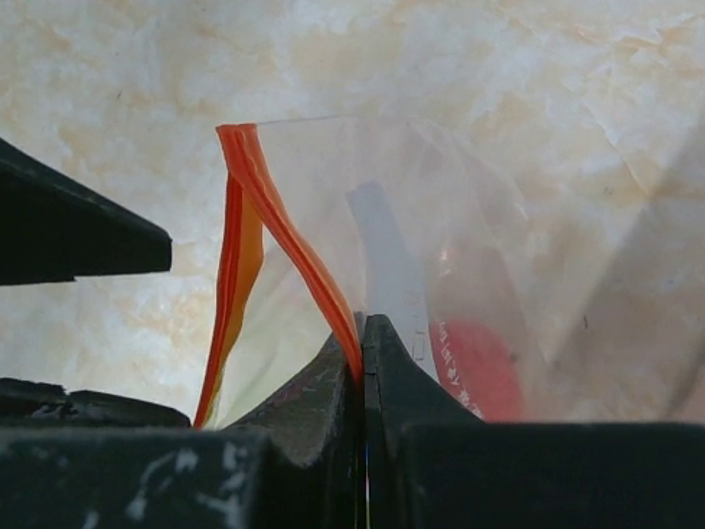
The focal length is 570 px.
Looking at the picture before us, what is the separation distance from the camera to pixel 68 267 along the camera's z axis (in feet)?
0.46

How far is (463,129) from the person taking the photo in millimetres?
368

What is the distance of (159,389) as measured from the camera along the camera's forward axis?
402mm

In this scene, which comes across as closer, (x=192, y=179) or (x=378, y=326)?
(x=378, y=326)

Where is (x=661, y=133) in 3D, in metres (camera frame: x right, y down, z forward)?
(0.193, -0.082, 0.340)

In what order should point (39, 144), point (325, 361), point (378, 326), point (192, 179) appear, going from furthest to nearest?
1. point (39, 144)
2. point (192, 179)
3. point (378, 326)
4. point (325, 361)

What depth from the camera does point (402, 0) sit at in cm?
38.4

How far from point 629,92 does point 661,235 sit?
93 millimetres

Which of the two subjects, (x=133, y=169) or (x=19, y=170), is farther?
(x=133, y=169)

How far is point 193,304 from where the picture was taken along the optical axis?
40.1 centimetres

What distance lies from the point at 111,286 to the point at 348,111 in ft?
0.69

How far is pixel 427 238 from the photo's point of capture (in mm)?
367

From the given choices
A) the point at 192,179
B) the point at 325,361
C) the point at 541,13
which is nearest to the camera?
the point at 325,361

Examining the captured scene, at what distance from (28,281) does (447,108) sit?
0.958 feet

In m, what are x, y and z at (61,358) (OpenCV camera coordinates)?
(-0.211, 0.068, 0.421)

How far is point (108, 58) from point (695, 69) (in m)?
0.42

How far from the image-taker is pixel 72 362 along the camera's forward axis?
419 millimetres

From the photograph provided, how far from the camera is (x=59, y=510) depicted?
3.1 centimetres

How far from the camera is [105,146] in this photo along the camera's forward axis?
427 millimetres

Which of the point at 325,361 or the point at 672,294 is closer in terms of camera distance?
the point at 325,361

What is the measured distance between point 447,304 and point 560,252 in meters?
0.08

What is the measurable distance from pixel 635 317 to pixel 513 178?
0.373 feet

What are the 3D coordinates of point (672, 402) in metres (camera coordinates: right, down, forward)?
(0.190, 0.082, 0.327)
